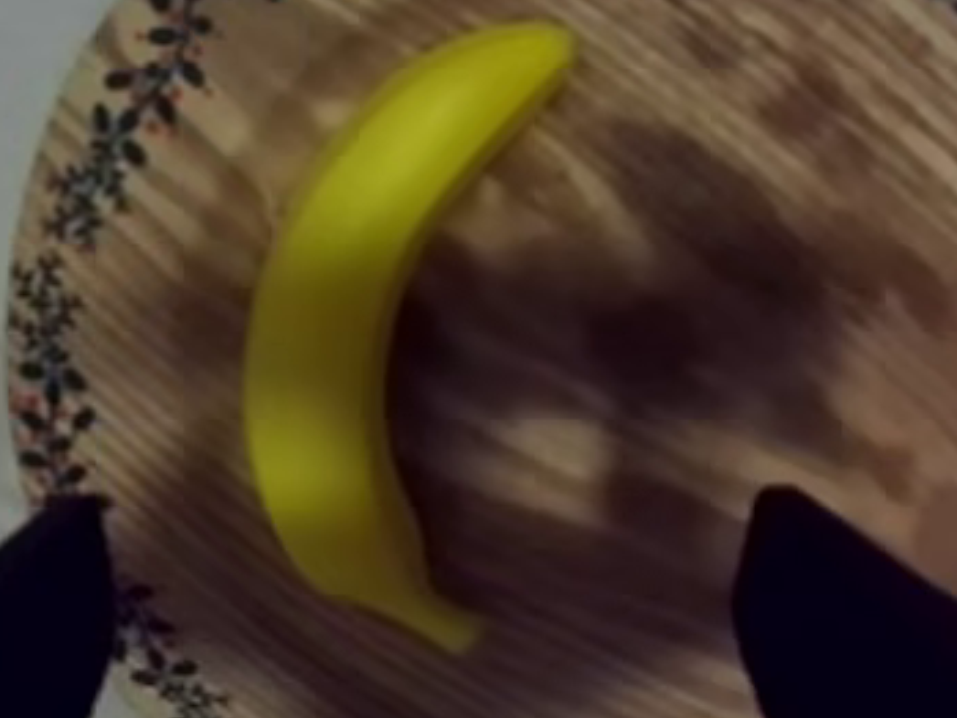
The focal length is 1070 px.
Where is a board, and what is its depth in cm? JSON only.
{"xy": [796, 187], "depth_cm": 26.3}
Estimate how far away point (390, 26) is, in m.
0.281
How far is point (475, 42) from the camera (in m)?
0.269
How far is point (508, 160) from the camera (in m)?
0.277
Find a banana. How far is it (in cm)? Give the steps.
Position in the image: (357, 335)
Edge pixels: (343, 599), (435, 48)
Size in pixels = √((435 - 343)² + (599 - 48)²) = 559 px
Real size ≈ 15.2 cm
Distance = focal length · real size / size in pixels = 1070 · 15.2 / 559 = 29.1 cm
